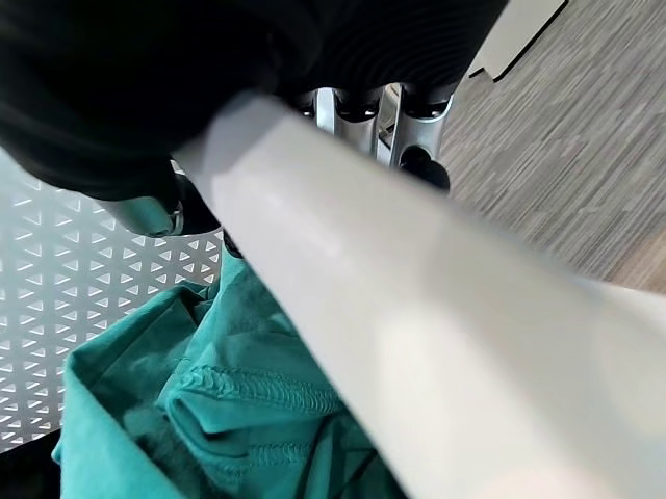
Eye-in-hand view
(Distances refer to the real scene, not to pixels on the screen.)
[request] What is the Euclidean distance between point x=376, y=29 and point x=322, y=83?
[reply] About 21 millimeters.
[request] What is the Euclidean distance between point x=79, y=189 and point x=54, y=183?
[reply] About 4 millimeters.
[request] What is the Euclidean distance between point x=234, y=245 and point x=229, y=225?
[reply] About 84 millimeters.
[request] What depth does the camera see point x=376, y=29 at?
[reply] About 60 millimeters.
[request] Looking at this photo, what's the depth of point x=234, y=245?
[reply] About 143 millimeters.
